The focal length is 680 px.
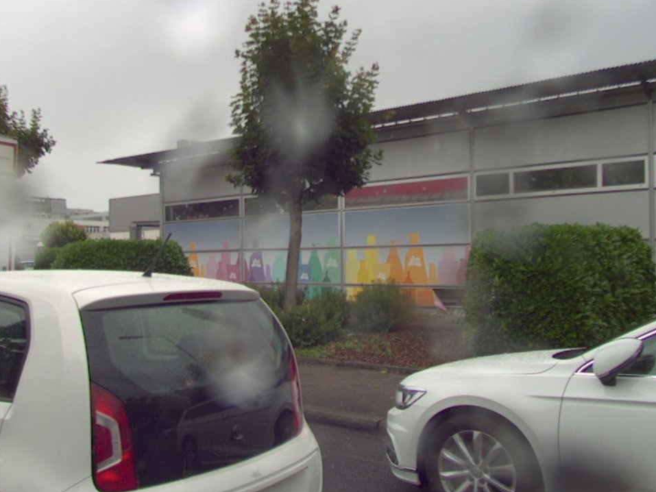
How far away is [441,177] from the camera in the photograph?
684 inches

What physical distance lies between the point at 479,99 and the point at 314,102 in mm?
5873

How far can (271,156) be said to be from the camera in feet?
40.4

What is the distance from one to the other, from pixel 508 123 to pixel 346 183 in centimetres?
519

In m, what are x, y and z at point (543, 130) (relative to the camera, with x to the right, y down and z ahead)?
(4.71, -2.50, 16.00)

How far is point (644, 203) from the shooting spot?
48.7 ft

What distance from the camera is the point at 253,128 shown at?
12616mm

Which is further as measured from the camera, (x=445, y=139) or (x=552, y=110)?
(x=445, y=139)

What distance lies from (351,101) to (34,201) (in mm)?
5807

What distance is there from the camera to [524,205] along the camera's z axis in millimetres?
16200

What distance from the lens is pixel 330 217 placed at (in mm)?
19279

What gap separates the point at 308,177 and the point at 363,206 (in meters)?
5.75

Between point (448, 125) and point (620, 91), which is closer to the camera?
point (620, 91)

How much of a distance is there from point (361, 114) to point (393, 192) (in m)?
5.67

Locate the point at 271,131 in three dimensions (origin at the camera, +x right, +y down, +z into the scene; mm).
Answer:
(-1024, -2009, 12305)

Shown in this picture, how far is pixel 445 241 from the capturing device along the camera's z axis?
56.7ft

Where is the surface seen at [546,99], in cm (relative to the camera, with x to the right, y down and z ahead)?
(469, -310, 1569)

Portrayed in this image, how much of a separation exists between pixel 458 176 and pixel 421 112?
178 cm

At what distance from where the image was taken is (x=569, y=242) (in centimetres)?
919

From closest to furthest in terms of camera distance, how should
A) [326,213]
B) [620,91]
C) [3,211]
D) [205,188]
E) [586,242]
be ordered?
[586,242] < [3,211] < [620,91] < [326,213] < [205,188]

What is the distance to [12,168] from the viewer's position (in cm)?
1083

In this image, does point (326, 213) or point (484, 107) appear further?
point (326, 213)

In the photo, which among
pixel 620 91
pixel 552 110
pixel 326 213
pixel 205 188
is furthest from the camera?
pixel 205 188
